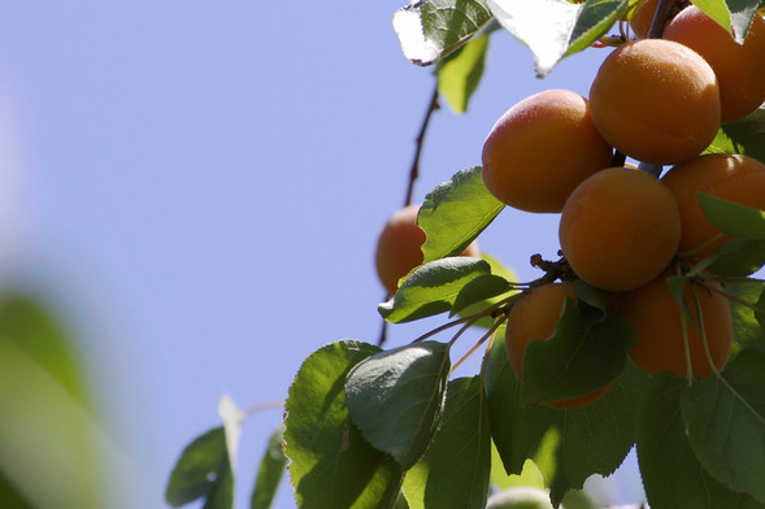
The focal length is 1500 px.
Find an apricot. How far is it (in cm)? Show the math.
Location: (543, 151)
Opposite edges: (495, 195), (587, 111)
Size in the image = sqrt((587 - 495)^2 + (195 - 111)^2) = 125 px
Actual size: about 4.5 cm
Distance = focal length * actual size / size in the image = 1500 * 4.5 / 125 = 54.0 cm
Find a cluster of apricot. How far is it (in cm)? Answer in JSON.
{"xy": [634, 200], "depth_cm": 50.0}
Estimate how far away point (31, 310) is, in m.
0.256
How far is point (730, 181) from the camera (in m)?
0.513
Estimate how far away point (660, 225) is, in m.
0.501
